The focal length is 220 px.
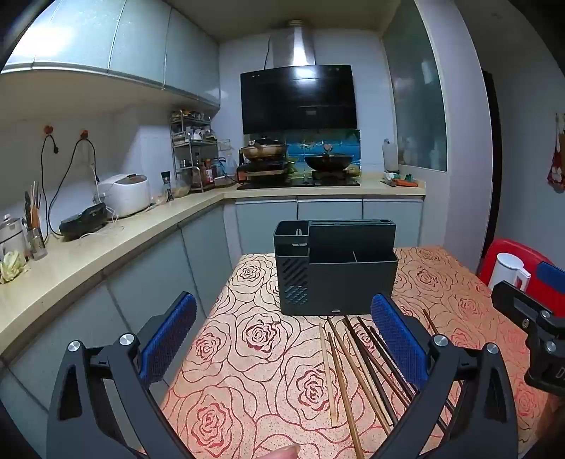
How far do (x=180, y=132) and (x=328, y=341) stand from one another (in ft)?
4.807

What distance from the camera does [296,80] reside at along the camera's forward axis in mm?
1299

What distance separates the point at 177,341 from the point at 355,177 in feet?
5.459

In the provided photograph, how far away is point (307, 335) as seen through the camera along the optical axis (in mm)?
337

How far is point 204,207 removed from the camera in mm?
1022

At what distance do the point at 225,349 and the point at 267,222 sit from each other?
3.213ft

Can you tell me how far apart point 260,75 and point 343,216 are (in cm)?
121.3

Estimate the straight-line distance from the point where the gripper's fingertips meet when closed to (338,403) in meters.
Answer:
0.210

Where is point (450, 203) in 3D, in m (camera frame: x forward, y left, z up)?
(0.782, -0.786, 0.144)

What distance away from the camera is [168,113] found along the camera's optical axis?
45.70 inches

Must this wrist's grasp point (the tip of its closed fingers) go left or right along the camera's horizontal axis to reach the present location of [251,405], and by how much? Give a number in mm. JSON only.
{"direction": "left", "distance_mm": 39}

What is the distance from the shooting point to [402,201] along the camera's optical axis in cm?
108.5

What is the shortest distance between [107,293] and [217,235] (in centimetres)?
78.0

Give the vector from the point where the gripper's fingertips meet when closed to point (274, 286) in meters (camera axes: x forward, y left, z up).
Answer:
(0.360, 0.016, -0.086)

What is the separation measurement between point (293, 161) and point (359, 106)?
70.4cm

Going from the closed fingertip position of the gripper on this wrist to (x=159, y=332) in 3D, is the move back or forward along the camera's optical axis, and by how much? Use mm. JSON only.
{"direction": "back", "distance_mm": 62}

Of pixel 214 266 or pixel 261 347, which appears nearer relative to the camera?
pixel 261 347

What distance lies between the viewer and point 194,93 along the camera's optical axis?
1.156 m

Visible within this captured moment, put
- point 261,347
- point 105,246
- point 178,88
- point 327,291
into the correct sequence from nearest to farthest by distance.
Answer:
1. point 261,347
2. point 327,291
3. point 105,246
4. point 178,88

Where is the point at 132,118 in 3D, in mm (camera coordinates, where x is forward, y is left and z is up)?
(925, 886, 685)

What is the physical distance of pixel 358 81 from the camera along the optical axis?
1.325m

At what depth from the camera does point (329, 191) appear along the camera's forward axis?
1.145 metres

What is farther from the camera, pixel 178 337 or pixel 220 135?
pixel 220 135

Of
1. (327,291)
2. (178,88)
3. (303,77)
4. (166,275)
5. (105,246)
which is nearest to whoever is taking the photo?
(327,291)

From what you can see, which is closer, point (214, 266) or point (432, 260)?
point (432, 260)

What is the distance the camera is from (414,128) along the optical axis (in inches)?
42.54

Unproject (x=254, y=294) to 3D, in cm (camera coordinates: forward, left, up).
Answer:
(46.4, 6.1, -13.3)
